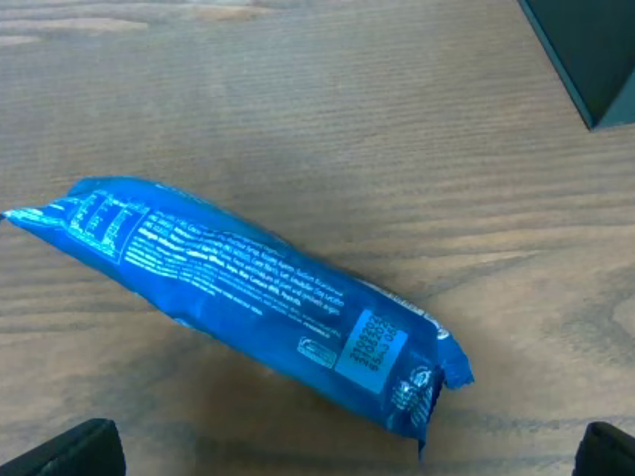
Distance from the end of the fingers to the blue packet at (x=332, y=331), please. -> 72 millimeters
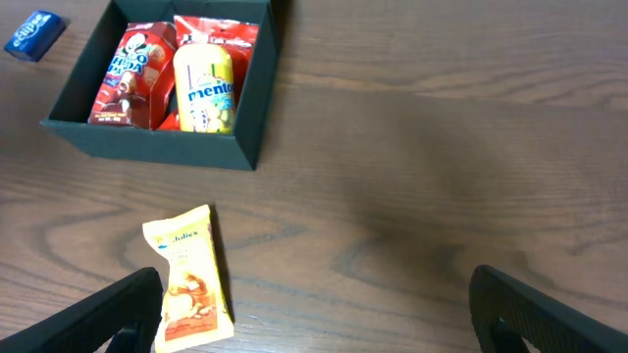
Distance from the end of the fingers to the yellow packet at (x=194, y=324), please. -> 234 millimeters
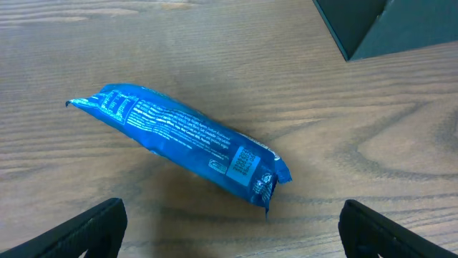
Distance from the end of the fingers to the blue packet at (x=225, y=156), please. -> 72 millimeters
